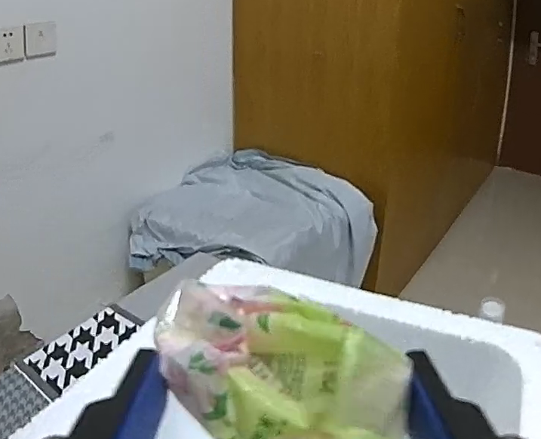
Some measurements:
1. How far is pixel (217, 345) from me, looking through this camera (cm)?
Estimated at 11.0 cm.
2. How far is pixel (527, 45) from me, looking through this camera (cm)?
Estimated at 292.9 cm.
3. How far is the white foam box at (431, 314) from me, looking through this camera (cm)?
Estimated at 20.3 cm.
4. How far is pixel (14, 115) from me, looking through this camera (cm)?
Estimated at 94.1 cm.
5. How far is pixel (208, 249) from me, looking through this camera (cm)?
Estimated at 112.9 cm.
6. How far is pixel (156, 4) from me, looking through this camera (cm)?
Estimated at 117.6 cm.
